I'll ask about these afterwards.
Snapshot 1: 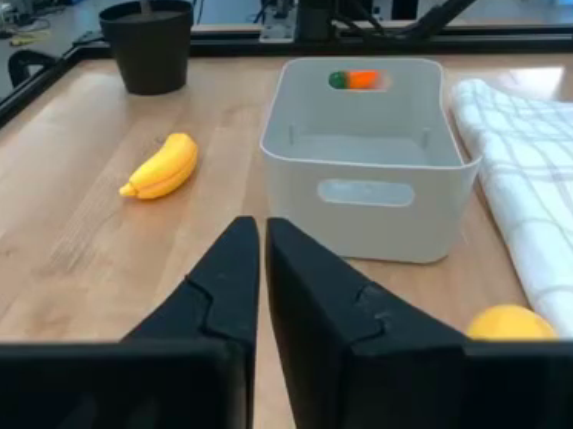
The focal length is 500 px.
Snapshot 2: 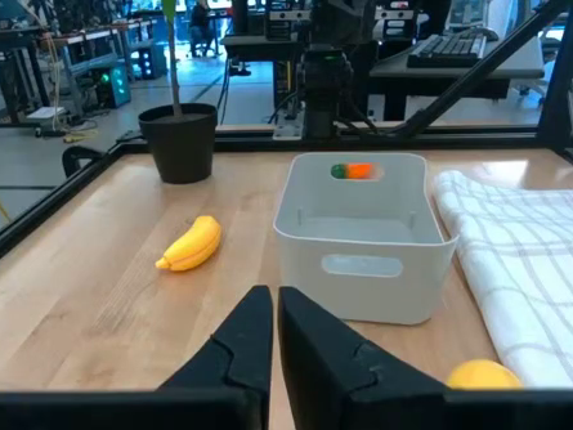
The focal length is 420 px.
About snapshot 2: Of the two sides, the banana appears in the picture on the left.
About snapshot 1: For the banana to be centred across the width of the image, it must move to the right.
